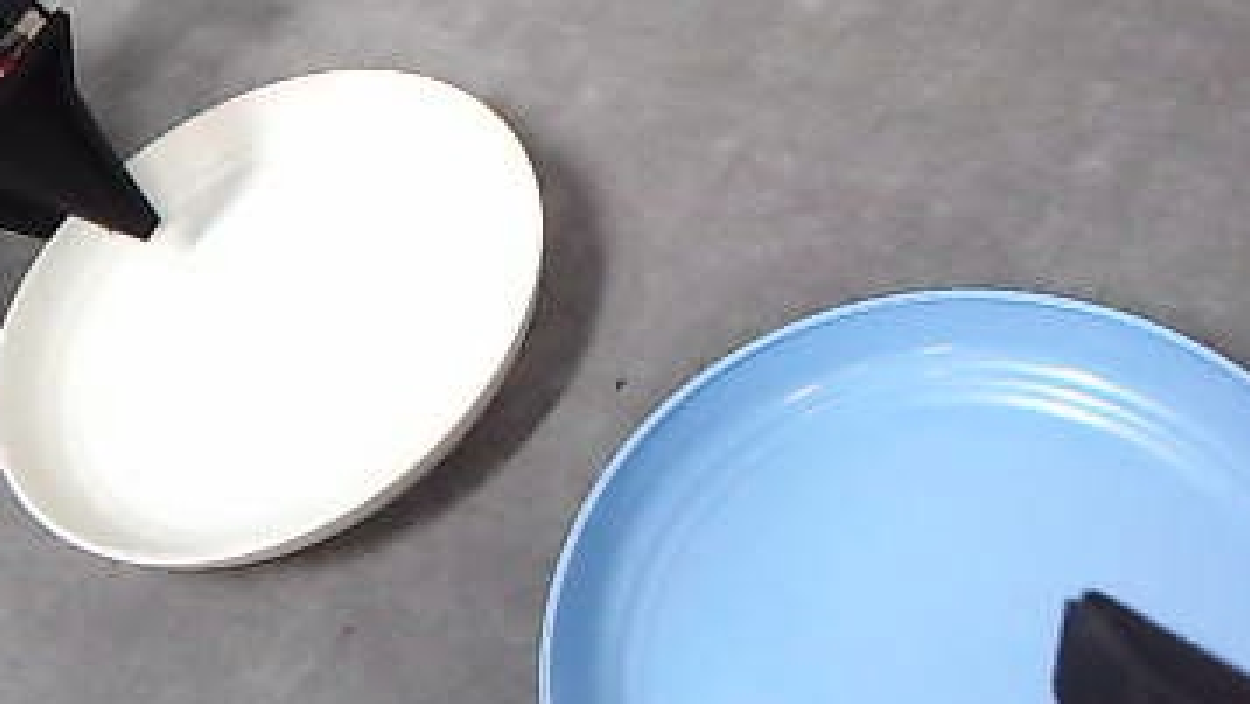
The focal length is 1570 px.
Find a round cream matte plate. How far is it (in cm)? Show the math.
Pixel: (225, 387)
Edge pixels: (54, 530), (492, 112)
Apparent span = √((492 - 54)² + (530 - 112)²) = 605 px
Actual span ≈ 19.7 cm
Depth = focal length · actual span / apparent span = 1570 · 19.7 / 605 = 51.1 cm
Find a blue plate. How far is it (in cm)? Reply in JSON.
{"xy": [817, 572], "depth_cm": 41.0}
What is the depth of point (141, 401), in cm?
54.0
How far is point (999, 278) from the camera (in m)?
0.456
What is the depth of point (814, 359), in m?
0.437
